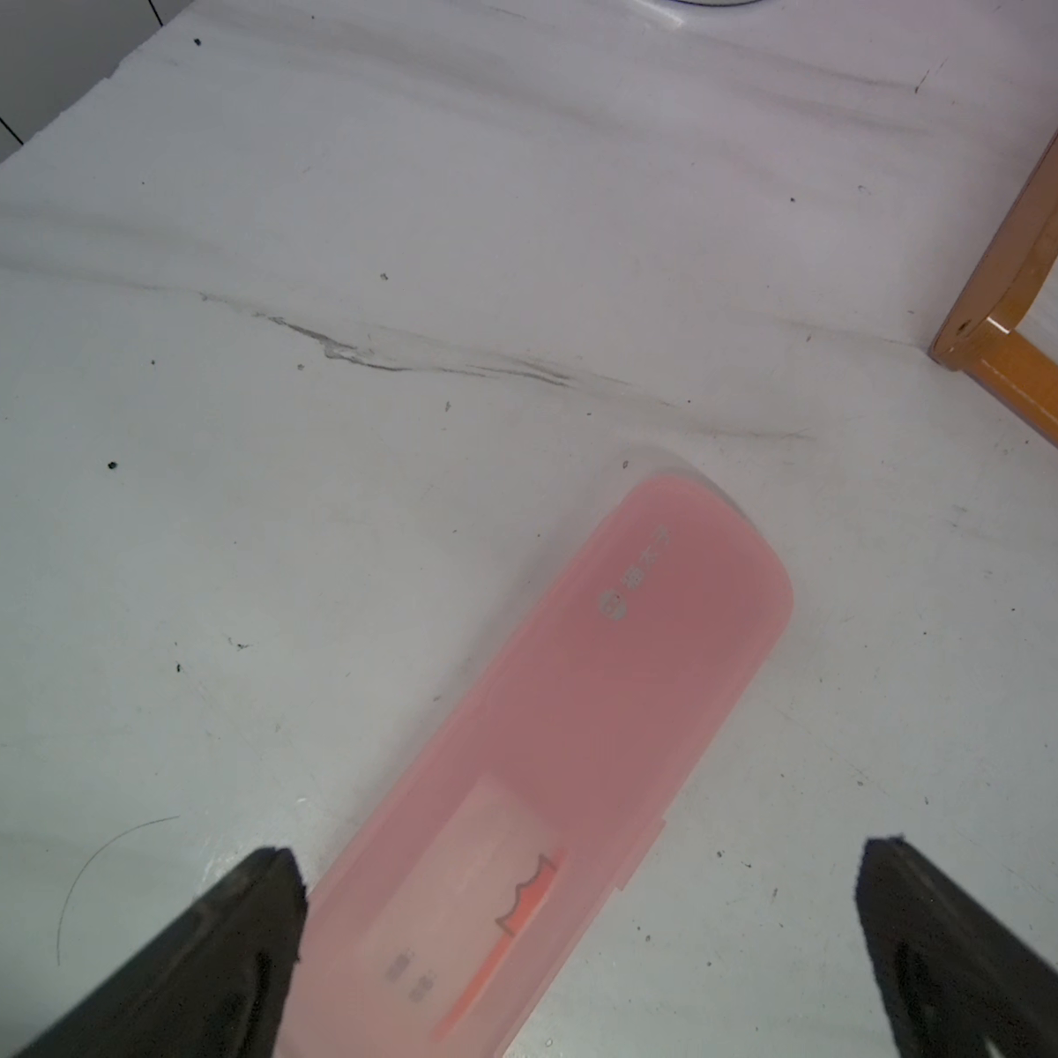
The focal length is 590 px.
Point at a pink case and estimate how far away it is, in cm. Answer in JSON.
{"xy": [459, 897], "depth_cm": 19.5}
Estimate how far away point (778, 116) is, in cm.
26.7
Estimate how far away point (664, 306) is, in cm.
24.3
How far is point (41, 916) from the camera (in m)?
0.180
